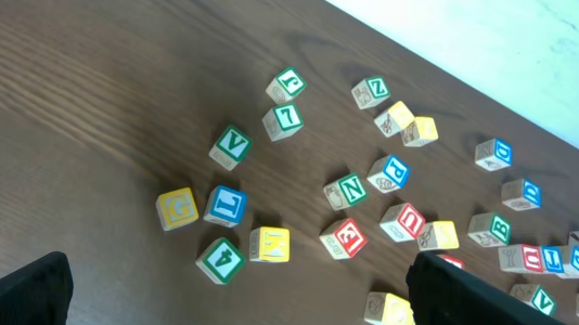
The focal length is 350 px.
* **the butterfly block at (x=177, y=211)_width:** 3.3 centimeters
